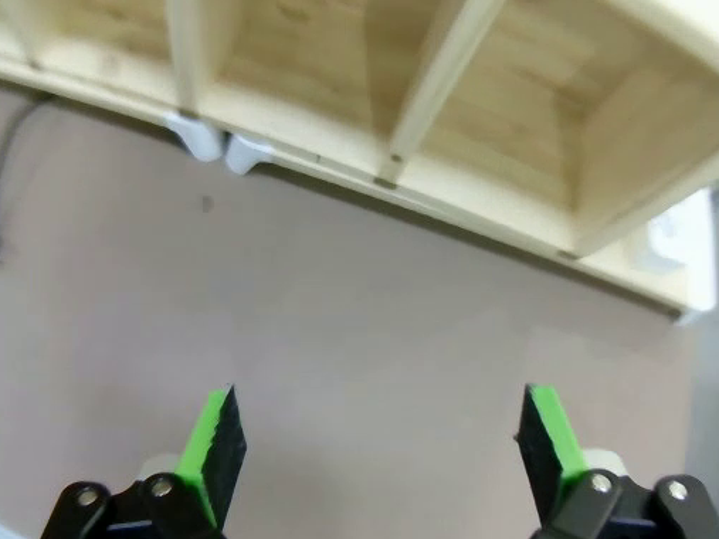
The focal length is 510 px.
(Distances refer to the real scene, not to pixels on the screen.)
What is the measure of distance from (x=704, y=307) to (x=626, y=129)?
0.247 meters

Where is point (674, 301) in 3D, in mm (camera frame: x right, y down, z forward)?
(354, 38, 500)

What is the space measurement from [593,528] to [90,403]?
16.81 inches

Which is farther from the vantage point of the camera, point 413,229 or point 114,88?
point 413,229

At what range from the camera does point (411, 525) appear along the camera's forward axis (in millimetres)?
419

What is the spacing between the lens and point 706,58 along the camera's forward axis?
0.220 m

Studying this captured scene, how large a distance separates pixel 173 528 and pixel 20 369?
409mm

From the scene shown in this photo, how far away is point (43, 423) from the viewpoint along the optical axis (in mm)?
378

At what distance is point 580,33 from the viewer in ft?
1.401

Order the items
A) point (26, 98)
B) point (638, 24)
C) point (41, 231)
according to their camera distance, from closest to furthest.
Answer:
point (638, 24) → point (41, 231) → point (26, 98)

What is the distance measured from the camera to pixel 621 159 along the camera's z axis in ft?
1.362

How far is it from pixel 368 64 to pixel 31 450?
1.576 ft

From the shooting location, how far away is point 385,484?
1.401 ft

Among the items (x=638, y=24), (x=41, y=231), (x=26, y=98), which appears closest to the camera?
(x=638, y=24)

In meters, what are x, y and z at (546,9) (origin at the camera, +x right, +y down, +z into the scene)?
(0.175, -0.244, 0.415)

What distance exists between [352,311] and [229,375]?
0.414ft

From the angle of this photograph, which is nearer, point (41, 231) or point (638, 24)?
point (638, 24)

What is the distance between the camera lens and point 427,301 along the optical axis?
489 millimetres

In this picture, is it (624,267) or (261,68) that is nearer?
(261,68)

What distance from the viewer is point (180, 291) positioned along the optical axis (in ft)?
1.449

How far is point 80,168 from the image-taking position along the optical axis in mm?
454

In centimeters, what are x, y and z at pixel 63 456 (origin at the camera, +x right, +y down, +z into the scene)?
(-25.8, 16.3, 37.4)

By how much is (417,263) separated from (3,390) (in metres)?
0.415
